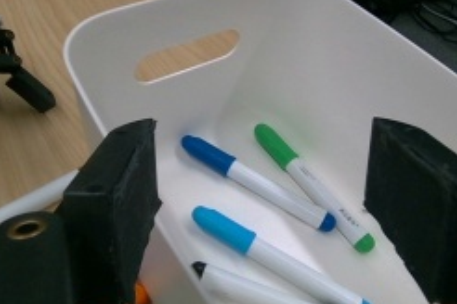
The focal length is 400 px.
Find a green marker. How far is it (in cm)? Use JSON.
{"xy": [279, 151], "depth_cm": 33.9}
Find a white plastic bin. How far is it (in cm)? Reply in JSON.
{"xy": [322, 71], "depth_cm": 29.7}
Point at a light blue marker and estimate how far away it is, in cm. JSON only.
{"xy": [337, 297], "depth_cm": 26.9}
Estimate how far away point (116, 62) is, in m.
0.24
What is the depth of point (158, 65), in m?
0.41
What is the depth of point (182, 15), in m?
0.25
